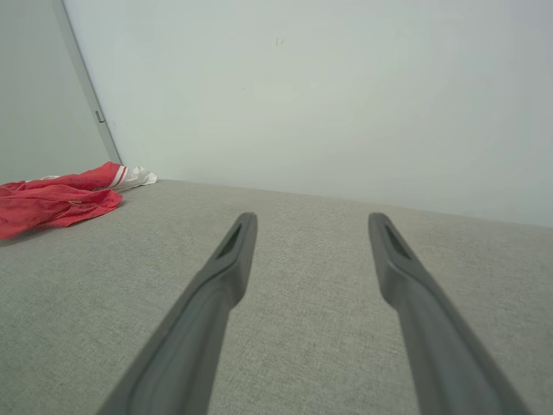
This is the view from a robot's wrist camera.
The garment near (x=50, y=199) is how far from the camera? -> 0.443 meters.
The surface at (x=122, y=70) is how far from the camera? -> 0.804 meters.
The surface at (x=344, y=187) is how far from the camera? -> 0.637 meters.
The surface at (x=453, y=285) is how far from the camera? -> 0.249 meters.
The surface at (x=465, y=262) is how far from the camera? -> 0.275 meters.
